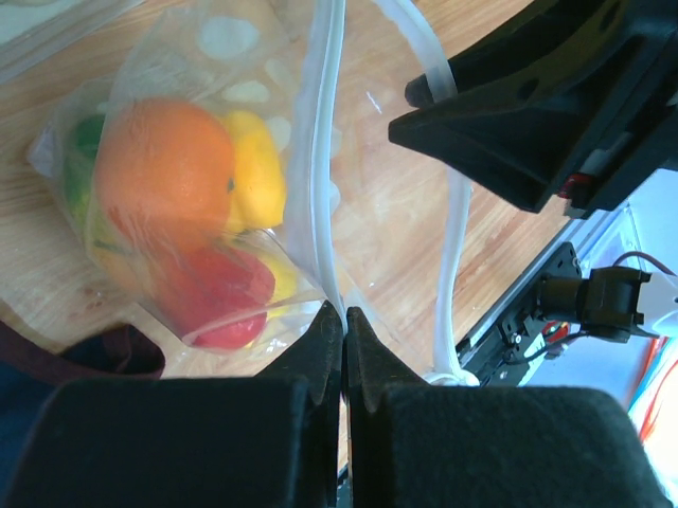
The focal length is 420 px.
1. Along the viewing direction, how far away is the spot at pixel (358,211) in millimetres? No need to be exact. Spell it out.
Four hundred nineteen millimetres
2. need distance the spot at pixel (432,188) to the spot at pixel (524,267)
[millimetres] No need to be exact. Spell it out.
Two hundred six millimetres
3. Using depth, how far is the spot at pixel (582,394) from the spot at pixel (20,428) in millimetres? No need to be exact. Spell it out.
Three hundred twenty-two millimetres
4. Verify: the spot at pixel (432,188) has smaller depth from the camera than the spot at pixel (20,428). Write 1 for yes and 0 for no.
0
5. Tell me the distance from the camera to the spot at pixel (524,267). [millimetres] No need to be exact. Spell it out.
Five hundred seventy-eight millimetres
